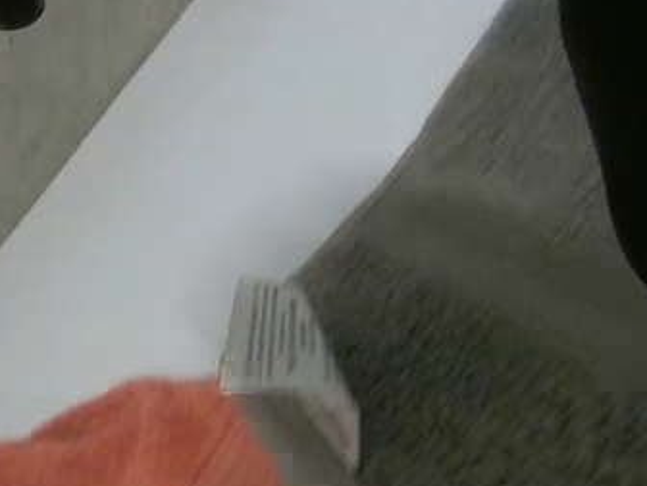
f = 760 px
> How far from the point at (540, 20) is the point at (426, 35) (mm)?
About 61 millimetres apart.
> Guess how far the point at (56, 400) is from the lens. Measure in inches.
Estimated at 14.2 inches.
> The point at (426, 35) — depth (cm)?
31.7 centimetres or so.
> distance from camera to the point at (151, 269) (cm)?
Roughly 37.1 centimetres.
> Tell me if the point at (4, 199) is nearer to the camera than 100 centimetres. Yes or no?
yes
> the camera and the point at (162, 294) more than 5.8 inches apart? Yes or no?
yes
